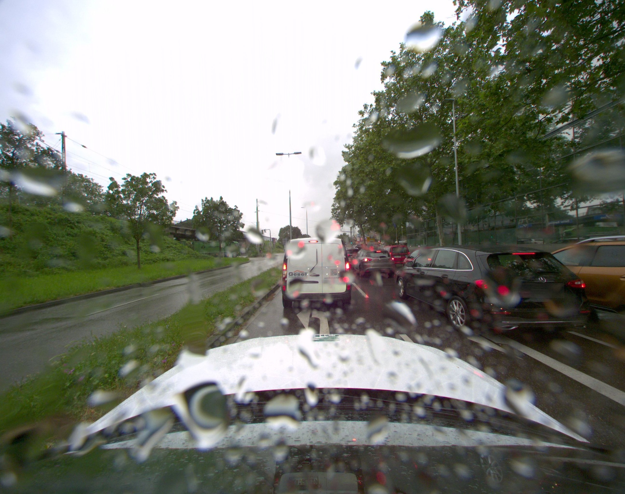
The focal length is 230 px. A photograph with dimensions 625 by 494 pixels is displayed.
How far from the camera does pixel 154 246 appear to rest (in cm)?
2800

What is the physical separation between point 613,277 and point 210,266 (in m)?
23.6

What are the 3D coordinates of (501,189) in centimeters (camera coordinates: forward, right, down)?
(1495, 1178, -352)

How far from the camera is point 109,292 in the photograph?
10664 millimetres

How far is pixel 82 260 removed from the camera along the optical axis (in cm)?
1784

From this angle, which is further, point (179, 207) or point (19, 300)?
point (179, 207)

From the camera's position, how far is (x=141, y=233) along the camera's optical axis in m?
16.6

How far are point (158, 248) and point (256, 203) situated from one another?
1073 inches

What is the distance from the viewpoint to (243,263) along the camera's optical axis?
1170 inches

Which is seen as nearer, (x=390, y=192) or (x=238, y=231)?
(x=390, y=192)

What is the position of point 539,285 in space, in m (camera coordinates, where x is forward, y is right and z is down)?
(3.54, 3.36, 0.60)

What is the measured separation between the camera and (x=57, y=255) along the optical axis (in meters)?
15.8

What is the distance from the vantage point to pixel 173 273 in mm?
16163

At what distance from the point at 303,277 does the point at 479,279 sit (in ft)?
11.4

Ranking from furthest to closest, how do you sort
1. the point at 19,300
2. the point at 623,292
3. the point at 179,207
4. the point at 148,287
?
the point at 179,207, the point at 148,287, the point at 19,300, the point at 623,292

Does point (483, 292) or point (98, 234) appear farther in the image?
point (98, 234)

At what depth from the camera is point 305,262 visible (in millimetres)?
5607

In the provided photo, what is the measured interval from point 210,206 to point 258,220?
70.5ft

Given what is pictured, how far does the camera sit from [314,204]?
218 inches

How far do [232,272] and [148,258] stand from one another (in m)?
11.5

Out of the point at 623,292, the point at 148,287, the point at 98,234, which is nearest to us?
the point at 623,292

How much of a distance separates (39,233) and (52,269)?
180 inches

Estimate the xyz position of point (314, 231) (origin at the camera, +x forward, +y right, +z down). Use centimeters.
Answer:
(558, -6, -33)
